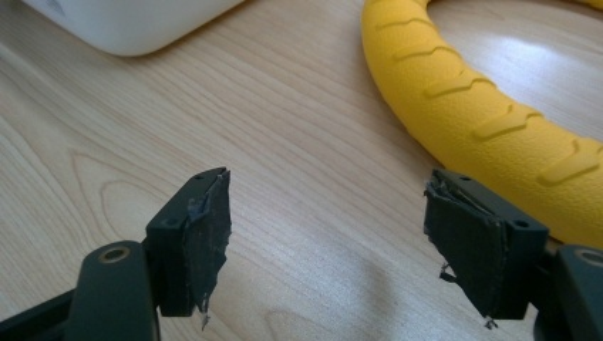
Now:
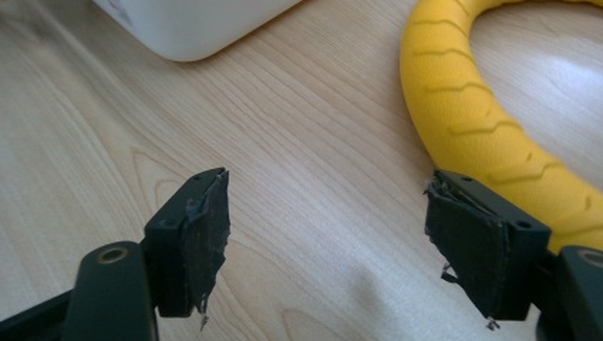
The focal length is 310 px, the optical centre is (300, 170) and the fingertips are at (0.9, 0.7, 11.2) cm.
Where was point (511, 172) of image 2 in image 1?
[495, 125]
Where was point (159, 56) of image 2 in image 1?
[102, 51]
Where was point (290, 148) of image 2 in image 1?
[257, 136]
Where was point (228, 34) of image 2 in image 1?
[178, 25]
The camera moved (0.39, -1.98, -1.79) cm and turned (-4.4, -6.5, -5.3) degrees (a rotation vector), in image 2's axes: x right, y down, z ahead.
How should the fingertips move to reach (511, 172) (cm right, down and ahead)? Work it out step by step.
Same point in image 1: (495, 125)
Lens distortion: small
With the camera's turn undone = (495, 125) rotated by (4.4, 6.5, 5.3) degrees = (556, 117)
Disparity in y = 117 − 172 = -55 px
Pixels from centre = 117 − 170 = -53 px
Depth = (focal length × move down − pixels from centre × move ahead) ÷ disparity = (310 × (-1.98) − (-53) × (-1.79)) ÷ (-55) = (-613.8 − 94.87) ÷ (-55) = -708.67 ÷ (-55) = 12.9 cm
Right of the camera = (x − centre x) × depth ÷ focal length = (511 − 300) × 12.9 ÷ 310 = 8.8 cm
Down from the camera = (y − centre y) × depth ÷ focal length = (172 − 170) × 12.9 ÷ 310 = 0.1 cm
From the fingertips = (right, down, depth) − fingertips = (8.8, 0.1, 12.9) − (0.9, 0.7, 11.2) = (7.9, -0.6, 1.7) cm
Between the fingers? no
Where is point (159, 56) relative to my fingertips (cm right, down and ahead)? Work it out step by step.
Same point in image 1: (102, 51)
Lens distortion: small
With the camera's turn undone = (102, 51) rotated by (4.4, 6.5, 5.3) degrees = (155, 15)
Disparity in y = 15 − 56 = -41 px
Pixels from centre = 15 − 170 = -155 px
Depth = (focal length × move down − pixels from centre × move ahead) ÷ disparity = (310 × (-1.98) − (-155) × (-1.79)) ÷ (-41) = (-613.8 − 277.45) ÷ (-41) = -891.25 ÷ (-41) = 21.7 cm
Right of the camera = (x − centre x) × depth ÷ focal length = (159 − 300) × 21.7 ÷ 310 = -9.9 cm
Down from the camera = (y − centre y) × depth ÷ focal length = (56 − 170) × 21.7 ÷ 310 = -8.0 cm
From the fingertips = (right, down, depth) − fingertips = (-9.9, -8.0, 21.7) − (0.9, 0.7, 11.2) = (-10.8, -8.7, 10.5) cm
Between the fingers? no
